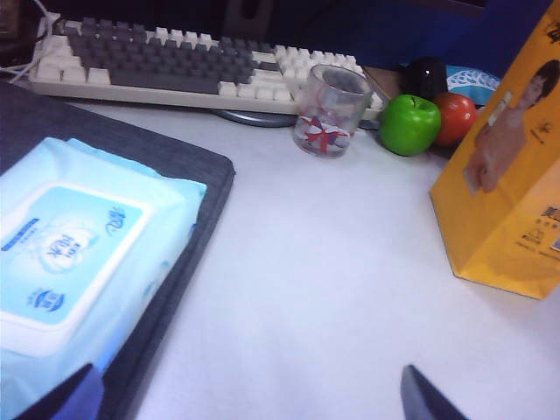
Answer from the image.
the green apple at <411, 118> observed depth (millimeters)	523
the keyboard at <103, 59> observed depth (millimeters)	451
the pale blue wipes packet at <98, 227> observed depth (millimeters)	232
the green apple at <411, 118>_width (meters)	0.077
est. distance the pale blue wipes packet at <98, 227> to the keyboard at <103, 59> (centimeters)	30.1
